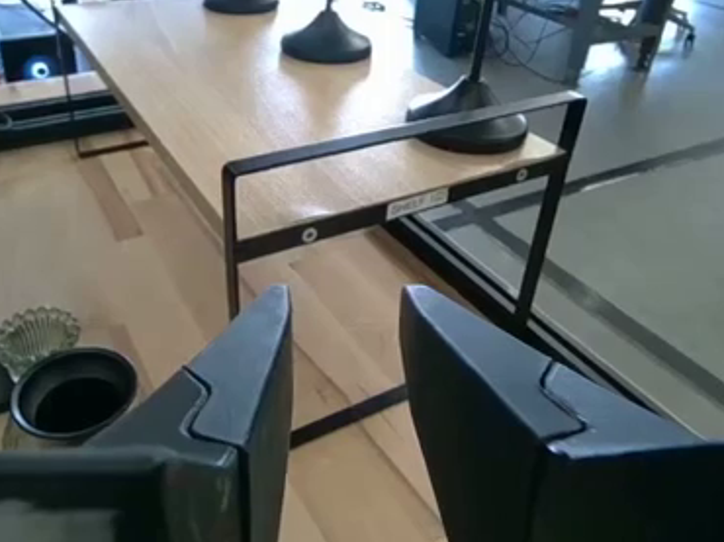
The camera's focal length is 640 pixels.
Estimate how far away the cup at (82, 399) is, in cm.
16.3
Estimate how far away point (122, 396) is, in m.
0.17
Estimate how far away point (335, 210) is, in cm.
29.0
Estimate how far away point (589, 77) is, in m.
3.35
